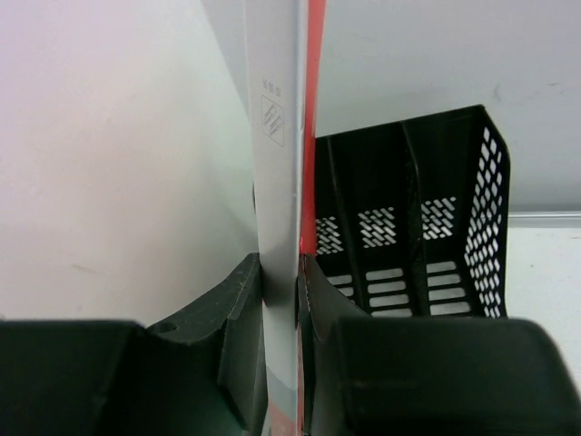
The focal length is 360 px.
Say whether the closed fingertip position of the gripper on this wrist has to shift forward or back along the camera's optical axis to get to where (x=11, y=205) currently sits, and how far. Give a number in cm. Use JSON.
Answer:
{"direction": "forward", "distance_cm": 9.6}

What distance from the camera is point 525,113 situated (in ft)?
1.611

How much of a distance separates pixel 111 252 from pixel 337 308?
29.4cm

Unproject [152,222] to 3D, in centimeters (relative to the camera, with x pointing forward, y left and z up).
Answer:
(37.2, 14.7, 0.1)

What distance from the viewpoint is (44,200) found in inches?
10.49

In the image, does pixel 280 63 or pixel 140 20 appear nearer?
pixel 280 63

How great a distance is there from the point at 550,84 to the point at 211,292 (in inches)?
21.44

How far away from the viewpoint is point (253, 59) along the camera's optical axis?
0.087 metres

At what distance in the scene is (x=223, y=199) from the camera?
1.647 feet

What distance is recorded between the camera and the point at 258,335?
116 mm

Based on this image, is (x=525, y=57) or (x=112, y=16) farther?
(x=525, y=57)

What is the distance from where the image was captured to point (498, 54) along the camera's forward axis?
0.445m

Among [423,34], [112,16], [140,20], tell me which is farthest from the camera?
[423,34]

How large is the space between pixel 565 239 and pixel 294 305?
1.887 feet

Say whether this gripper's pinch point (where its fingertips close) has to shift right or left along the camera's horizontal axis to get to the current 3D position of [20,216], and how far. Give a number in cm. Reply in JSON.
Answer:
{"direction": "left", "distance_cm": 18.9}

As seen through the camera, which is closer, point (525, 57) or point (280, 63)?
point (280, 63)

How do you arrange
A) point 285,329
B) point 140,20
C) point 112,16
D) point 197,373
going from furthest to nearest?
point 140,20 > point 112,16 > point 285,329 > point 197,373

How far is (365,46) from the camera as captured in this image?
1.552 feet

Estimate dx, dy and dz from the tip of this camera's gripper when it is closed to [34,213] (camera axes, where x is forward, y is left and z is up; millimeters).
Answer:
(111, 186, 24)

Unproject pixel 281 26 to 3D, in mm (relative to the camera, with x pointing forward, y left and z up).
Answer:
(82, 3, 46)

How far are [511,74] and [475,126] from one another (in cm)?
15.3

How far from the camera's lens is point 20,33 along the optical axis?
0.253 m

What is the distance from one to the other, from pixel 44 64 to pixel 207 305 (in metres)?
0.284

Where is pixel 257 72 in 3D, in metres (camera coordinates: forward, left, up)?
(0.089, 0.009, 0.038)

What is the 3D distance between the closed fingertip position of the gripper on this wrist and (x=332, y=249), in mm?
399

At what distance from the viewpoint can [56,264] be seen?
10.79 inches

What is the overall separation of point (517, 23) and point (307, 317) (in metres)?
0.498
